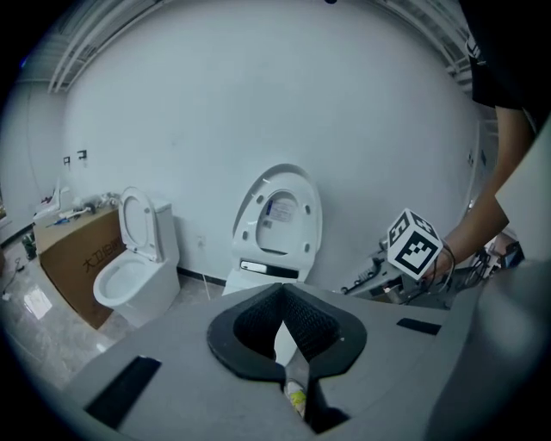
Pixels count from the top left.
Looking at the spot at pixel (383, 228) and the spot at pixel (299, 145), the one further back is the spot at pixel (383, 228).
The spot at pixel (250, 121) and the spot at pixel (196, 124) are 12.7 in apart.
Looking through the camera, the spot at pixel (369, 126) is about 21.4 in away.
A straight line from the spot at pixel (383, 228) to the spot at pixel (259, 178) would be 34.6 in long.
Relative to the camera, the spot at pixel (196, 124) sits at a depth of 22.3 in.
